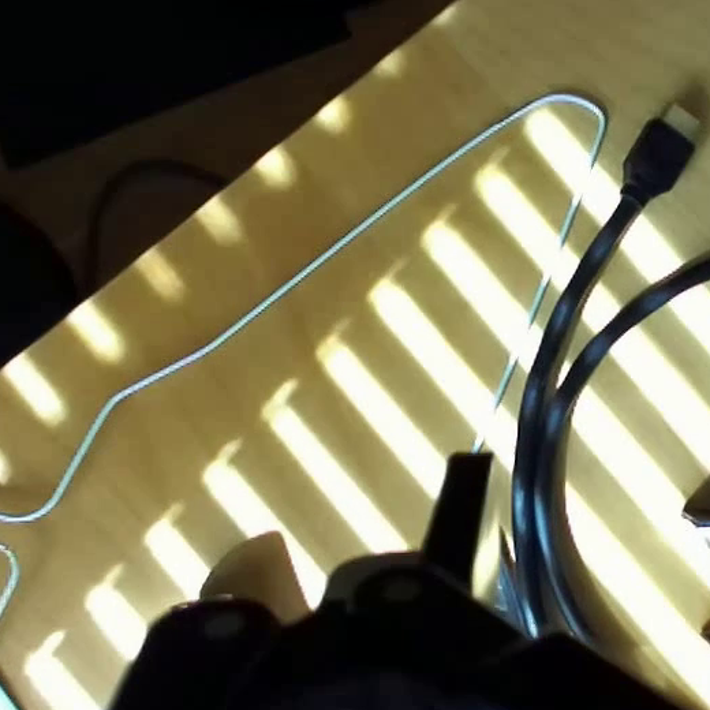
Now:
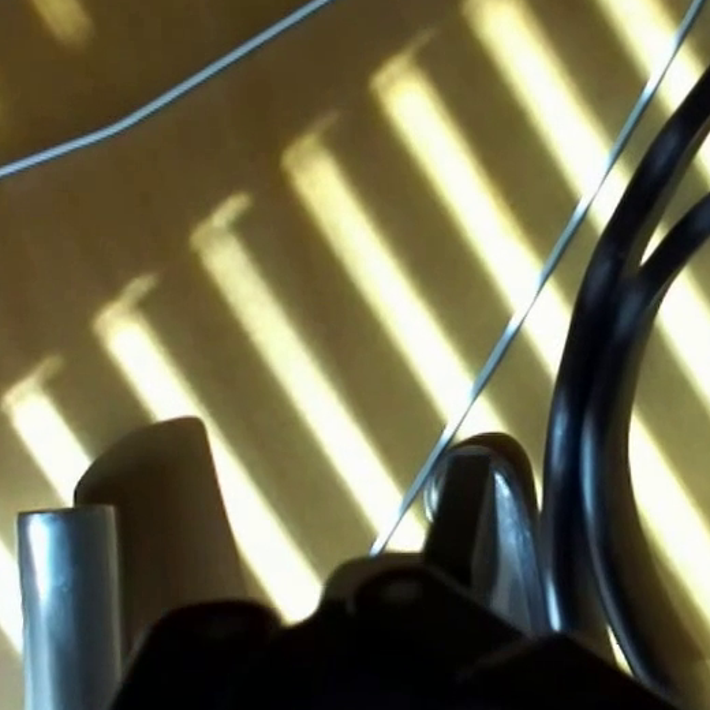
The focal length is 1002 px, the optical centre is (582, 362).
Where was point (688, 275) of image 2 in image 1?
[589, 391]
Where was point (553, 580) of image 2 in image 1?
[529, 605]
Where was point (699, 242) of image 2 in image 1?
[593, 367]
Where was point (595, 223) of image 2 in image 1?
[524, 366]
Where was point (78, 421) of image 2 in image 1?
[198, 544]
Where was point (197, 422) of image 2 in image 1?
[277, 534]
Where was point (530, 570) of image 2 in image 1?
[512, 600]
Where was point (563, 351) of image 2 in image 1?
[515, 449]
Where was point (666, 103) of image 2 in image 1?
[558, 285]
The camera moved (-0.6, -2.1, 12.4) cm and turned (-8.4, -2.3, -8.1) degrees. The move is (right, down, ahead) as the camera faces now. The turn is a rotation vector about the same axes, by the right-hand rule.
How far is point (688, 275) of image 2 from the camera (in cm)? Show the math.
In image 1: (589, 391)
Lens distortion: small
With the camera's turn undone = (589, 391) rotated by (8.4, 2.3, 8.1) degrees = (636, 248)
Parallax in x = 636 - 688 = -52 px
Pixels from centre = 636 - 582 = 54 px
Depth = (focal length · move right - pixels from centre · move ahead) / parallax = (1002 · (-0.6) - 54 · 12.4) / (-52) = (-601.2 - 669.6) / (-52) = -1270.8 / (-52) = 24.4 cm
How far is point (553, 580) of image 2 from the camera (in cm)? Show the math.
In image 1: (529, 605)
Lens distortion: small
With the camera's turn undone = (529, 605) rotated by (8.4, 2.3, 8.1) degrees = (547, 447)
Parallax in y = 447 - 580 = -133 px
Pixels from centre = 447 - 362 = 85 px
Depth = (focal length · move down - pixels from centre · move ahead) / parallax = (1002 · (-2.1) - 85 · 12.4) / (-133) = (-2104.2 - 1054) / (-133) = -3158.2 / (-133) = 23.7 cm
